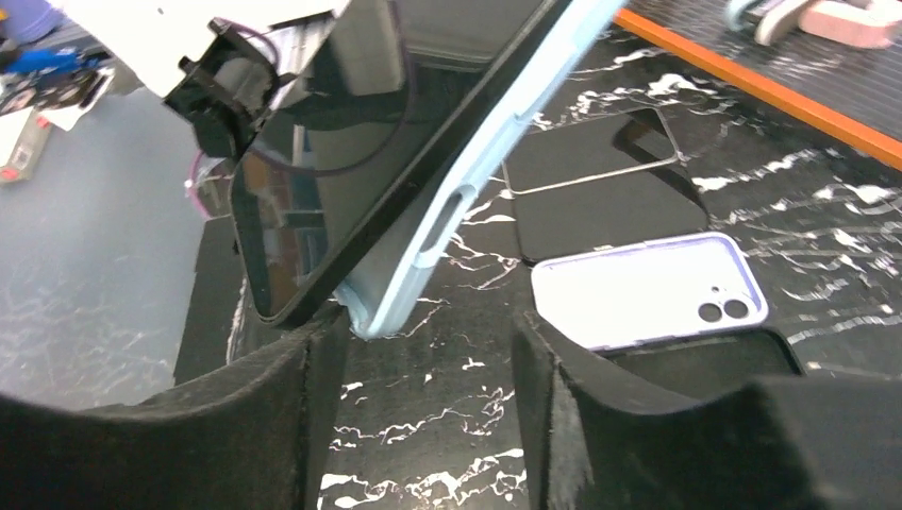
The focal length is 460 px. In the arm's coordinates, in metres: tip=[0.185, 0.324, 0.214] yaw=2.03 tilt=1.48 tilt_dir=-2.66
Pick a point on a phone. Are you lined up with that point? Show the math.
Phone: at (408, 142)
Spot straight below the gripper: (427, 314)
Offset right in the image ≈ 0.012 m (measured parallel to the ground, though from here the point appears left of the landing spot)
Offset up in the image ≈ 0.010 m
Image right, in the arm's axes = (cos(yaw), sin(yaw)) = (cos(2.03), sin(2.03)) = (-0.443, 0.896)
Image up, in the arm's axes = (-sin(yaw), cos(yaw)) = (-0.896, -0.443)
Move = offset right · image right + offset up · image up = 0.012 · (-0.443, 0.896) + 0.010 · (-0.896, -0.443) = (-0.014, 0.006) m
Target = tip + move = (0.185, 0.324) + (-0.014, 0.006) = (0.171, 0.330) m
Length of the move = √((-0.014)² + 0.006²) = 0.015 m
Lined up (within 0.02 m)? 0.015 < 0.02, so yes
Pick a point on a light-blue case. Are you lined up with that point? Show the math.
Light-blue case: at (380, 291)
Spot straight below the gripper: (427, 314)
Offset right in the image ≈ -0.001 m
Offset up in the image ≈ -0.014 m (measured parallel to the ground, though from here the point appears above the landing spot)
Image right, in the arm's axes = (cos(yaw), sin(yaw)) = (cos(2.03), sin(2.03)) = (-0.443, 0.896)
Image up, in the arm's axes = (-sin(yaw), cos(yaw)) = (-0.896, -0.443)
Move = offset right · image right + offset up · image up = -0.001 · (-0.443, 0.896) + (-0.014) · (-0.896, -0.443) = (0.013, 0.005) m
Target = tip + move = (0.185, 0.324) + (0.013, 0.005) = (0.198, 0.329) m
Length of the move = √(0.013² + 0.005²) = 0.014 m
Lined up (within 0.02 m)? 0.014 < 0.02, so yes
